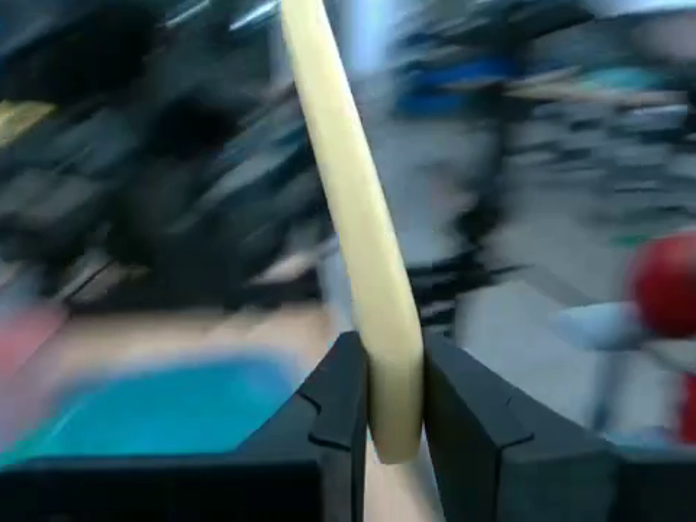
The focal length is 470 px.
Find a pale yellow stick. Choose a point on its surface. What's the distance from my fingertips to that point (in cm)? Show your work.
Where the fingertips would meet: at (386, 348), depth ≈ 11.0 cm
Pale yellow stick: at (383, 296), depth ≈ 9.1 cm
Ahead = object depth − fingertip depth = 9.1 − 11.0 = -1.9 cm
Right of the fingertips ≈ -0.2 cm
Down from the fingertips ≈ -1.3 cm
Total distance = √(ahead² + right² + down²) = √((-1.9)² + (-0.2)² + (-1.3)²) = 2.3 cm
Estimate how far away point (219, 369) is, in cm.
39.5
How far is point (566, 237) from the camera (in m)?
3.432
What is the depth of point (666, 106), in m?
3.291
